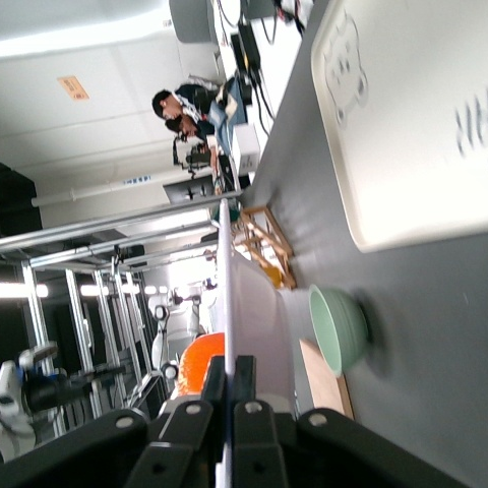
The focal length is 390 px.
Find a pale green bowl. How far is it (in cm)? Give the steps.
Pixel: (337, 315)
Endpoints: (330, 287), (350, 366)
Apparent size = √((350 − 330)² + (366 − 287)²) = 81 px
Real size ≈ 11.2 cm
Depth = focal length × real size / apparent size = 390 × 11.2 / 81 = 53.9 cm
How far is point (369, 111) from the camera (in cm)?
40.9
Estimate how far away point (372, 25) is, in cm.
36.7
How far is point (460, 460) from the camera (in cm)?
38.0
